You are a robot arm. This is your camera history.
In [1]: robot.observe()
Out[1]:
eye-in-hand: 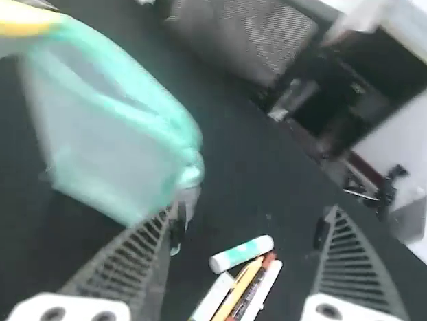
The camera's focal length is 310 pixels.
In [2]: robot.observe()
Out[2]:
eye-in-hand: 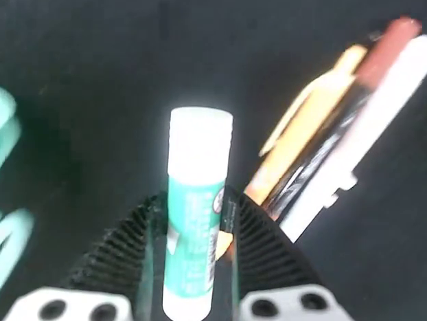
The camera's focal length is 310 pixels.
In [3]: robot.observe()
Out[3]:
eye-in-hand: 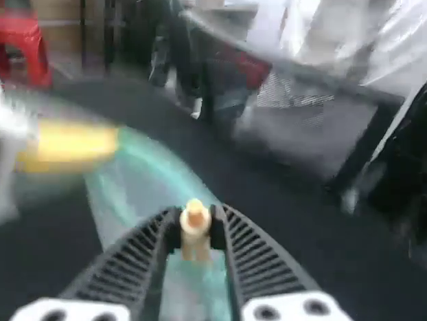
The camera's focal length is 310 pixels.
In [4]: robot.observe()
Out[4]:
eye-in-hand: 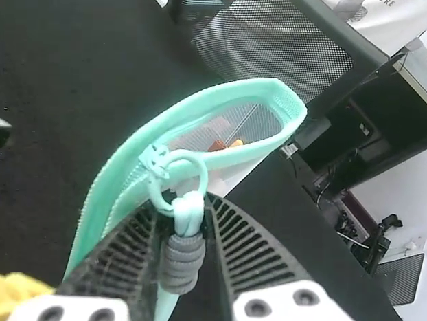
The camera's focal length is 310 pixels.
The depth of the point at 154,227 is 10.5cm.
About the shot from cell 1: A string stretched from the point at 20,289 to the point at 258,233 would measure 25.2cm.
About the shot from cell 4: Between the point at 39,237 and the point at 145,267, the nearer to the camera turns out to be the point at 145,267.
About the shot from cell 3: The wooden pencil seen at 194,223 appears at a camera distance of 12.3cm.
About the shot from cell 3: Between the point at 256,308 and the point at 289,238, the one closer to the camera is the point at 256,308.
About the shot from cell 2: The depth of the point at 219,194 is 12.3cm.
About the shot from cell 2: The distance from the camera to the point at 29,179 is 17.4cm.
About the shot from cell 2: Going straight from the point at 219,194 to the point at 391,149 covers 8.6cm.
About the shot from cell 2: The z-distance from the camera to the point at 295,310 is 7.4cm.
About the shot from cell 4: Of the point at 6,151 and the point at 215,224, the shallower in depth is the point at 215,224.
